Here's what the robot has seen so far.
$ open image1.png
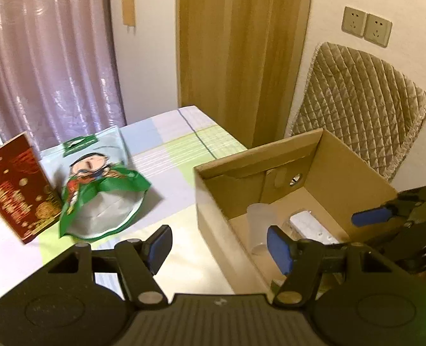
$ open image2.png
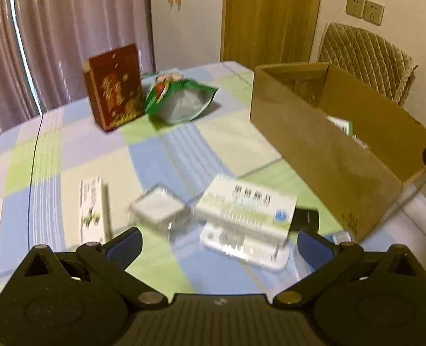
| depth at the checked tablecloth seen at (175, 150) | 411 mm |
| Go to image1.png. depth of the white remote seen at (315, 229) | 306 mm |
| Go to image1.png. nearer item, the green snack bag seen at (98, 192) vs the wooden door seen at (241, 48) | the green snack bag |
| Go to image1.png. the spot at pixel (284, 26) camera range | 611 mm |
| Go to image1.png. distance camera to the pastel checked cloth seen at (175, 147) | 465 mm |
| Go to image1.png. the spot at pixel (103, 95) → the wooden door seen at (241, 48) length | 913 mm |
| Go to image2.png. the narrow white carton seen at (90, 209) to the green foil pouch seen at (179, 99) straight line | 266 mm |
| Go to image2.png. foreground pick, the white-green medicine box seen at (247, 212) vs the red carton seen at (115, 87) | the white-green medicine box |
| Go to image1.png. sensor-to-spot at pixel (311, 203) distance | 368 mm |
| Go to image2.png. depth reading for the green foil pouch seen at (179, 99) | 443 mm |
